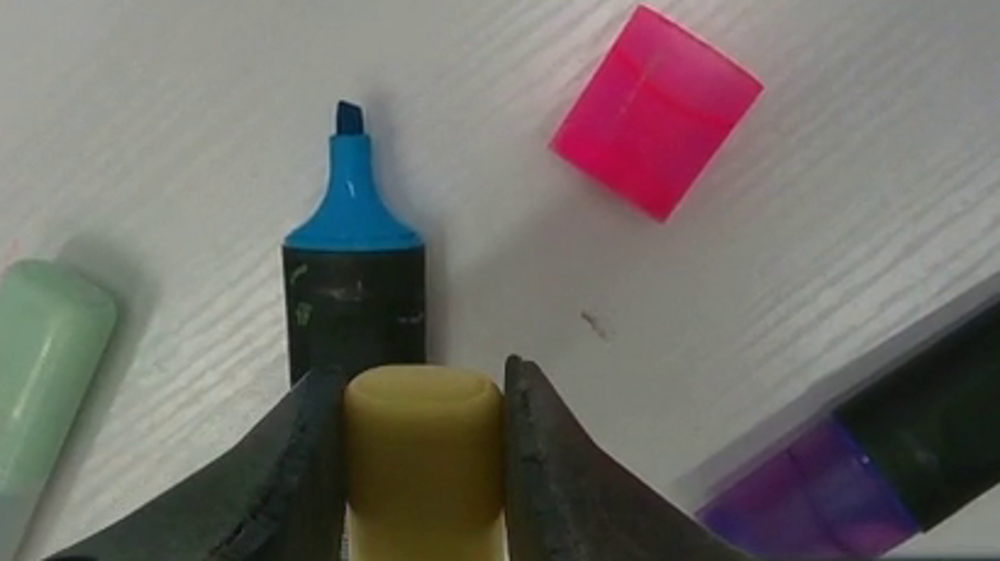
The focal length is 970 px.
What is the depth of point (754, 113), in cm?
18.0
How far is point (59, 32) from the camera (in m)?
0.196
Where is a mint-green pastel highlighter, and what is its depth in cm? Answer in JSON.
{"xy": [47, 330], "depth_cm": 18.7}
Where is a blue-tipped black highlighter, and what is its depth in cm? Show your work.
Pixel: (350, 262)
Edge pixels: (285, 244), (421, 236)
Span in pixels = √((421 − 285)² + (244 − 236)²) = 136 px
Actual span ≈ 2.6 cm
Distance from the camera = focal length × actual span ÷ span in pixels = 970 × 2.6 ÷ 136 = 18.5 cm
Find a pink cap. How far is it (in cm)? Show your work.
Pixel: (664, 98)
Edge pixels: (607, 187), (703, 43)
Span in pixels = √((703 − 607)² + (187 − 43)²) = 173 px
Actual span ≈ 3.0 cm
Distance from the camera = focal length × actual span ÷ span in pixels = 970 × 3.0 ÷ 173 = 16.8 cm
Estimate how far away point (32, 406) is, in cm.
19.0
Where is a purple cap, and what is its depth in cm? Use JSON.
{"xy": [815, 501], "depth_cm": 17.4}
